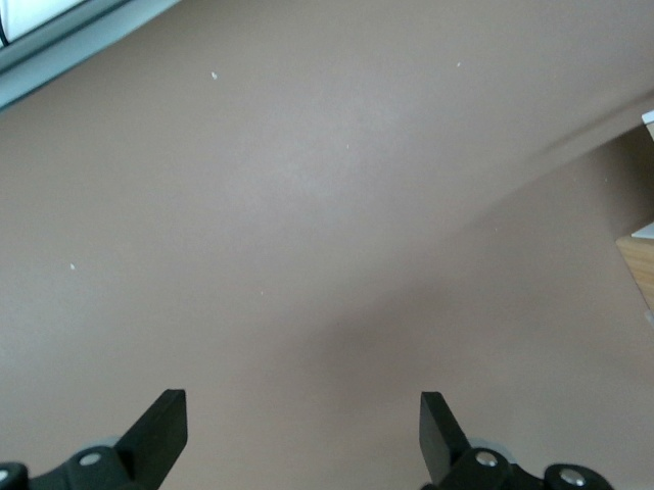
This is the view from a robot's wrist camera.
(1) Depth estimate for the spot at column 54, row 432, please. I need it in m. Answer in a sentence.
Solution: The spot at column 54, row 432 sits about 0.553m away.
(2) Quick check: how far is the spot at column 54, row 432 from the spot at column 53, row 336? I need it in m. Tell me briefly.
Solution: Approximately 0.140m.
(3) Camera-to-spot at column 72, row 79 range? I need it in m. Tell me briefly.
Solution: Around 0.496m.
